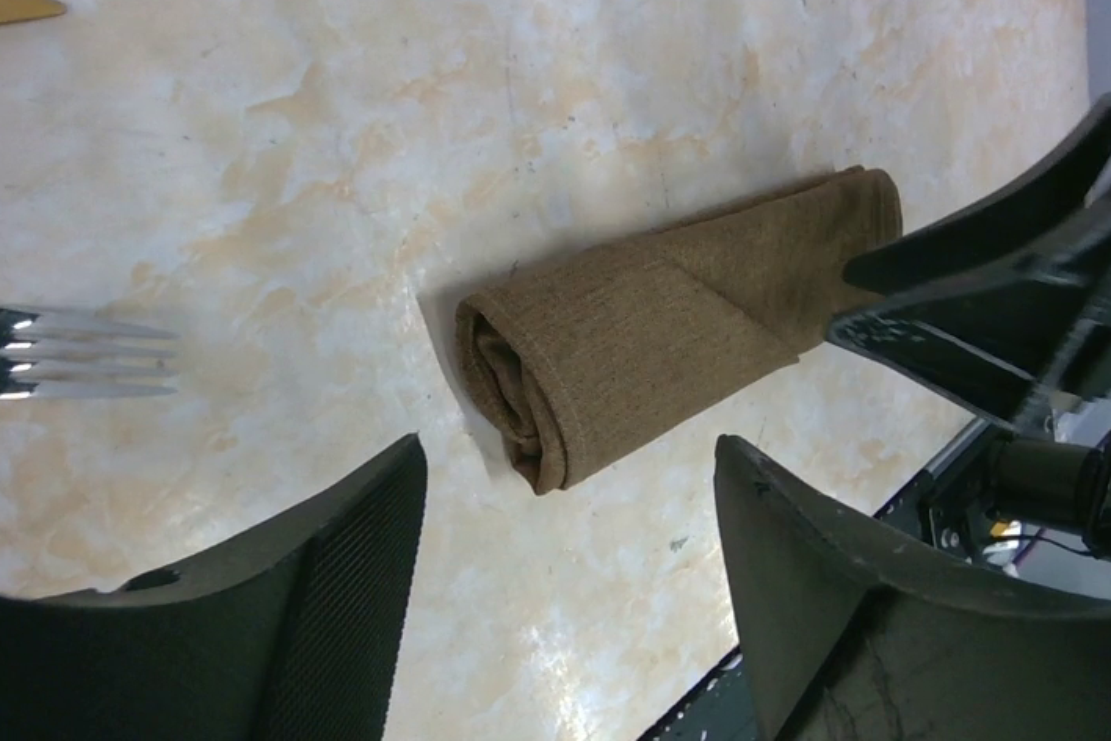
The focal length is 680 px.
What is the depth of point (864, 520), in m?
0.097
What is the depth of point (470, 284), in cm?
24.8
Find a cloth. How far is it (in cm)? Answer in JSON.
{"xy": [630, 332], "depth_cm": 25.2}
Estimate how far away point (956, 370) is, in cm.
26.4
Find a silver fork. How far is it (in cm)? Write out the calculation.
Position in the image: (8, 353)
Endpoints: (36, 310), (36, 397)
Size in pixels = 397 − 310 = 87 px
True size ≈ 2.3 cm
Distance from the camera = focal length × true size ÷ size in pixels = 680 × 2.3 ÷ 87 = 18.0 cm
